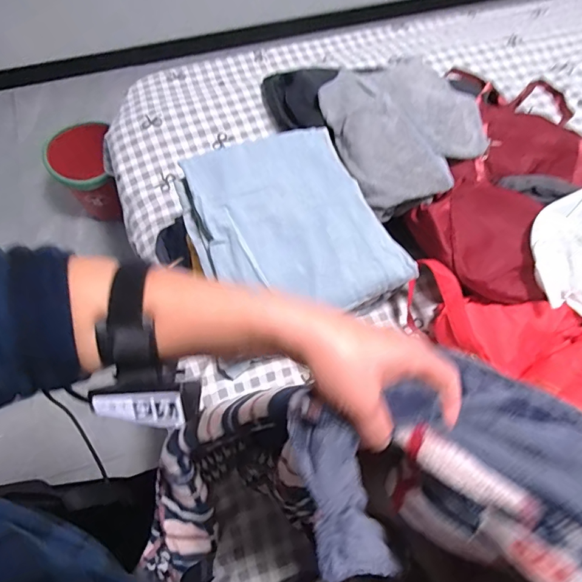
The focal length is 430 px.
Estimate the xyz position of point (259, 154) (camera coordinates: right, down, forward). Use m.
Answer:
(-0.048, -0.204, 0.647)

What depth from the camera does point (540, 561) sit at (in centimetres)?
22.6

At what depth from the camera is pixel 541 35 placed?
3.311 feet

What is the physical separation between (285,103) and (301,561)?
0.80 meters

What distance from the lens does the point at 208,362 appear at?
0.73 meters

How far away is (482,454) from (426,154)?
0.57 metres

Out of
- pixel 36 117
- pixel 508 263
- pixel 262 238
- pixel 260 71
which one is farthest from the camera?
pixel 36 117

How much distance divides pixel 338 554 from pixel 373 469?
0.249 ft

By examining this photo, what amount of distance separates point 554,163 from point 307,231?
0.54 meters

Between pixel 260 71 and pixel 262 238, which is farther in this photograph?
pixel 260 71

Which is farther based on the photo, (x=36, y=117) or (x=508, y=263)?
(x=36, y=117)

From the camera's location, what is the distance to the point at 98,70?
4.222ft

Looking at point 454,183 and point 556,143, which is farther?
point 556,143

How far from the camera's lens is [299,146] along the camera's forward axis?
0.66m

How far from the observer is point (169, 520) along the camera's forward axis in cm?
61.6

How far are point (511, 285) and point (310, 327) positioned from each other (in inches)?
22.93

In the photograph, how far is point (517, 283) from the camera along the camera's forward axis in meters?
0.73

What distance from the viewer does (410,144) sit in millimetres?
715

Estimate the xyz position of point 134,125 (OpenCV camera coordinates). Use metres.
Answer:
(-0.310, -0.328, 0.860)

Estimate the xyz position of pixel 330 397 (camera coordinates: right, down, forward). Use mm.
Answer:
(24, 64, 262)

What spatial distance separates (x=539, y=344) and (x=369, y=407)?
572 mm

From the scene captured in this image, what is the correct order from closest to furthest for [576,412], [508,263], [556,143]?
[576,412], [508,263], [556,143]

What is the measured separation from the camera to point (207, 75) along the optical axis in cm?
93.0
